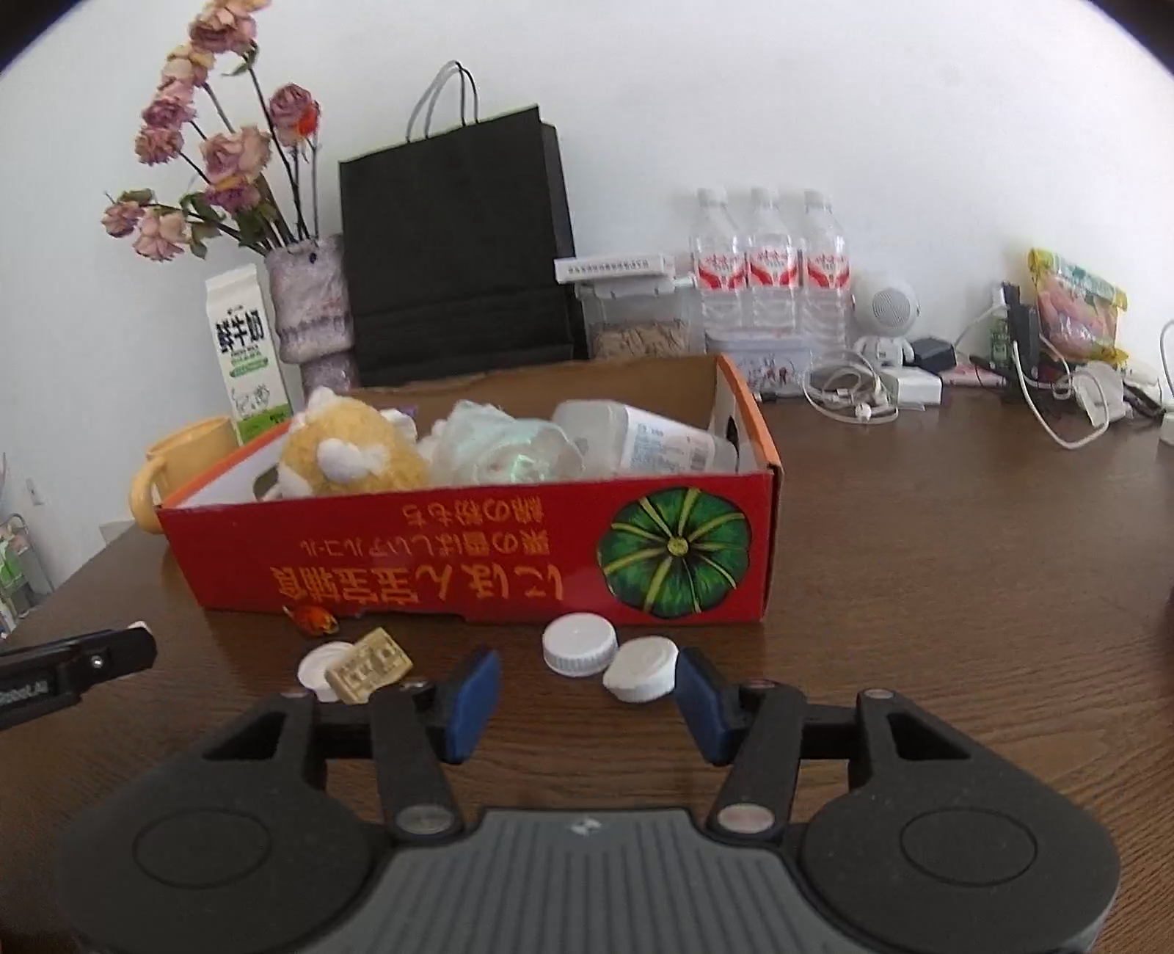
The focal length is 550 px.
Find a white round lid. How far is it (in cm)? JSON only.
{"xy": [580, 641], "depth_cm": 21.1}
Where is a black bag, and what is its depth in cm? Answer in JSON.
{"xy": [454, 223], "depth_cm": 49.4}
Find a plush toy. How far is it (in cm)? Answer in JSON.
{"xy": [340, 445], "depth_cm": 21.2}
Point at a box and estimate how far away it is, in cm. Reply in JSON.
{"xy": [495, 555], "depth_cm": 21.7}
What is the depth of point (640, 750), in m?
0.172
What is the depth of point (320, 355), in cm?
57.1
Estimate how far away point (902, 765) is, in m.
0.062
